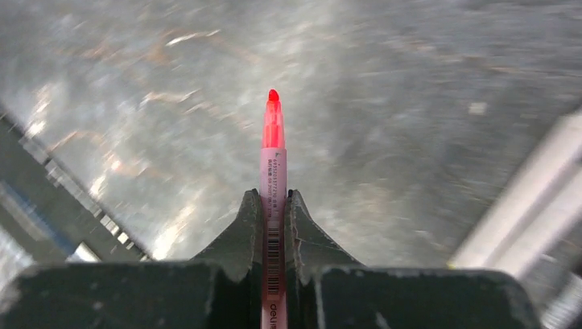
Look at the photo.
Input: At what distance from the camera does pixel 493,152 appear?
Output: 16.2cm.
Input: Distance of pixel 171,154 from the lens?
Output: 23.0cm.
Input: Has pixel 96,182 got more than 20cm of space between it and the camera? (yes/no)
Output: Yes.
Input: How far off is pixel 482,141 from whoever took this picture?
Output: 16.3cm.
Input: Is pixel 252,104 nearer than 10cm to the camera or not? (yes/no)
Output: No.
